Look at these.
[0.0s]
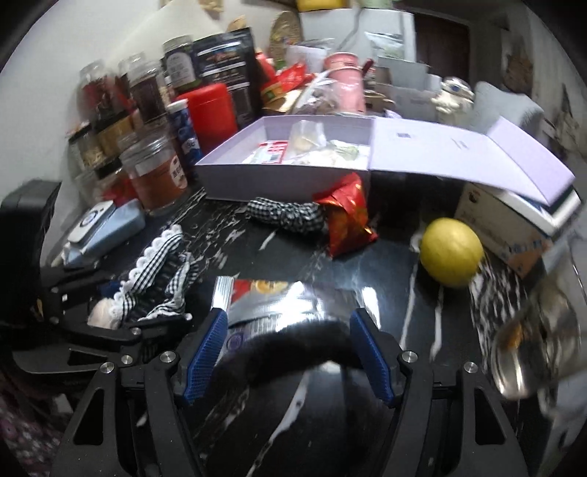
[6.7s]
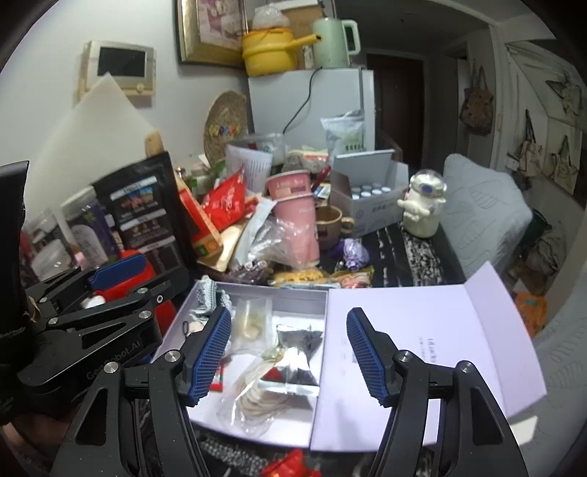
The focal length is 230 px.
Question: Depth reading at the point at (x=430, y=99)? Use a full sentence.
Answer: The distance between the camera and the point at (x=430, y=99) comes out to 2331 mm.

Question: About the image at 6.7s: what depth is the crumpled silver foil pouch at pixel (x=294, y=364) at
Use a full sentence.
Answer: The distance between the camera and the crumpled silver foil pouch at pixel (x=294, y=364) comes out to 229 mm.

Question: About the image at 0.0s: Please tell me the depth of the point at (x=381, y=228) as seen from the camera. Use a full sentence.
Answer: The distance between the camera and the point at (x=381, y=228) comes out to 229 mm.

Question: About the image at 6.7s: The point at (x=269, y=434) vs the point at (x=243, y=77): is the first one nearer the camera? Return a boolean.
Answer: True

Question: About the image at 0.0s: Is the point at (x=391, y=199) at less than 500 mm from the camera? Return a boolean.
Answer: True

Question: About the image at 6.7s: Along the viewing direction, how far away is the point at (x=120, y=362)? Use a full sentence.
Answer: The distance between the lens and the point at (x=120, y=362) is 70 mm.

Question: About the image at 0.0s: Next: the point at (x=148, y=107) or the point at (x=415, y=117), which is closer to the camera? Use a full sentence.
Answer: The point at (x=148, y=107) and the point at (x=415, y=117) differ in depth, and the closer of them is the point at (x=148, y=107).

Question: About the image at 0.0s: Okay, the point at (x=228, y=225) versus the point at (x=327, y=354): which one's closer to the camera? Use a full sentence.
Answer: Of the two, the point at (x=228, y=225) and the point at (x=327, y=354), the one nearest the camera is the point at (x=327, y=354).

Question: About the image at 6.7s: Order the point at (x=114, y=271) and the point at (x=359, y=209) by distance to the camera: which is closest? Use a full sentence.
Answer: The point at (x=114, y=271) and the point at (x=359, y=209) differ in depth, and the closer of them is the point at (x=114, y=271).

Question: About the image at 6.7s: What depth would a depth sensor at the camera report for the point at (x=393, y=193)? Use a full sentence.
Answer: From where the picture was taken, the point at (x=393, y=193) is about 505 mm away.

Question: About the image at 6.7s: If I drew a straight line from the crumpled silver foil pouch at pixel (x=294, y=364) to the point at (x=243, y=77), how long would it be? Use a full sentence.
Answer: The real-world distance between the crumpled silver foil pouch at pixel (x=294, y=364) and the point at (x=243, y=77) is approximately 1155 mm.

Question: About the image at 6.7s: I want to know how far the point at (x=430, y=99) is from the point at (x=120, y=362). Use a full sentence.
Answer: The distance from the point at (x=430, y=99) to the point at (x=120, y=362) is 3908 mm.

